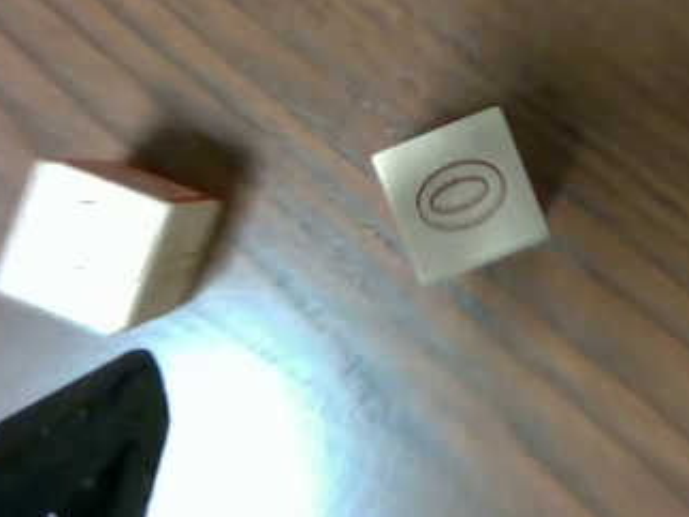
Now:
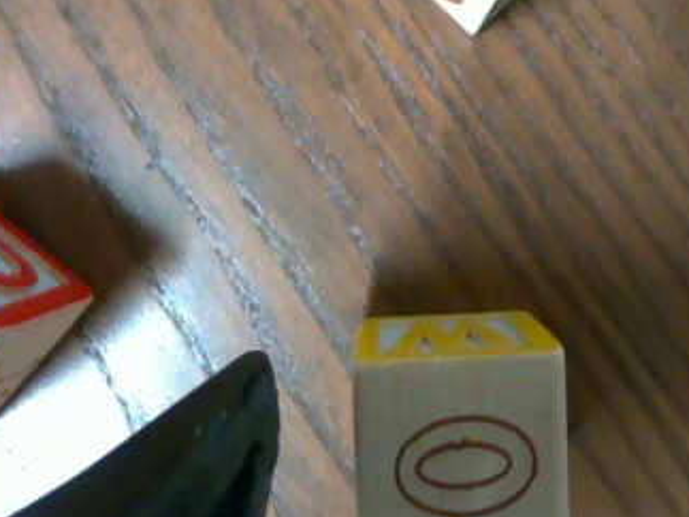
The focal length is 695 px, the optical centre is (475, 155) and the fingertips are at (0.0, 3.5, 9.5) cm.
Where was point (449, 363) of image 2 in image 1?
[428, 137]
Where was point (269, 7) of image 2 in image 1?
out of view
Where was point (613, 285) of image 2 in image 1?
[550, 79]
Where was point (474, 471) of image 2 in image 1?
[466, 196]
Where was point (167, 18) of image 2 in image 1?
[201, 14]
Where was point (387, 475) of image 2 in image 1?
[414, 214]
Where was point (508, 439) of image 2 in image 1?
[480, 169]
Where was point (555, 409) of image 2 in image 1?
[502, 142]
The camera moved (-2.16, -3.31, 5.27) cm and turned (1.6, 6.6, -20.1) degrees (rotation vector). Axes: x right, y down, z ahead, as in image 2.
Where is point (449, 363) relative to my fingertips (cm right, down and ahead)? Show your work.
Match in image 1: (428, 137)
Lens distortion: small
Without the rotation = (428, 137) rotated by (-1.6, -6.6, 20.1) degrees = (354, 127)
Parallax in y = 127 - 363 = -236 px
Pixels from centre = 127 - 155 = -28 px
Depth = (focal length * move down - pixels from centre * move ahead) / parallax = (695 * (-3.31) - (-28) * 5.27) / (-236) = (-2300.45 - (-147.56)) / (-236) = -2152.89 / (-236) = 9.1 cm
Right of the camera = (x - centre x) * depth / focal length = (449 - 475) * 9.1 / 695 = -0.3 cm
Down from the camera = (y - centre y) * depth / focal length = (363 - 155) * 9.1 / 695 = 2.7 cm
Offset = (right, down, depth) - fingertips = (-0.3, 2.7, 9.1) - (0.0, 3.5, 9.5) = (-0.3, -0.8, -0.4) cm
Would the fingertips close on that exact spot? yes
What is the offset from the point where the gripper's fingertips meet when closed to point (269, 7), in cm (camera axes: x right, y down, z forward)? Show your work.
Match in image 1: out of view, so can't triangulate
Depth: about 11.9 cm
Right of the camera = (x - centre x) * depth / focal length = (269 - 475) * 11.9 / 695 = -3.5 cm
Down from the camera = (y - centre y) * depth / focal length = (7 - 155) * 11.9 / 695 = -2.5 cm
Offset = (right, down, depth) - fingertips = (-3.5, -2.5, 11.9) - (0.0, 3.5, 9.5) = (-3.5, -6.0, 2.4) cm
Would the fingertips close on that exact spot? no
